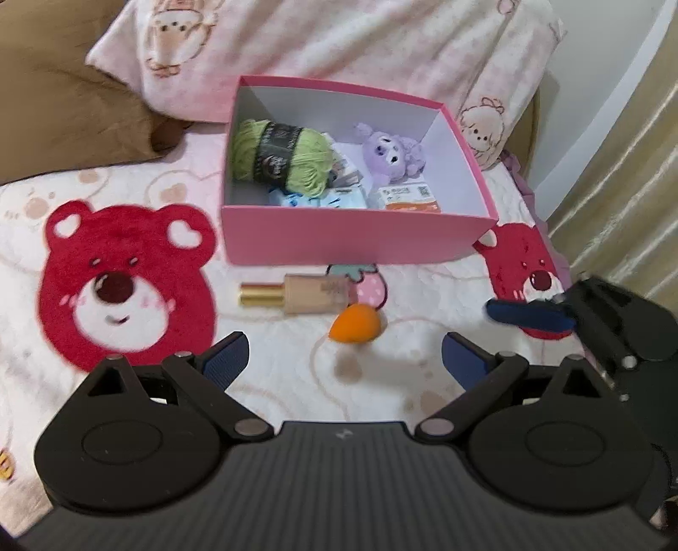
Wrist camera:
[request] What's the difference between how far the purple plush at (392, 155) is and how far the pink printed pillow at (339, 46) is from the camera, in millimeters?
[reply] 79 millimeters
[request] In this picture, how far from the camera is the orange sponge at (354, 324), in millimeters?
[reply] 305 millimeters
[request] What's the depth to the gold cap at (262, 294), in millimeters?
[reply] 305 millimeters
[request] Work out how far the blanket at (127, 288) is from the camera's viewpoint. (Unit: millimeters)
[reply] 276 millimeters
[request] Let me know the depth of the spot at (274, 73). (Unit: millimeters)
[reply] 345 millimeters
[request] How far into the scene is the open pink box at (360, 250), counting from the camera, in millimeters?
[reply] 335 millimeters
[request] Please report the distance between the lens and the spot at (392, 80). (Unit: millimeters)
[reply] 390 millimeters
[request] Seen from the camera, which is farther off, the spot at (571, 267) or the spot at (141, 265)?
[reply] the spot at (571, 267)
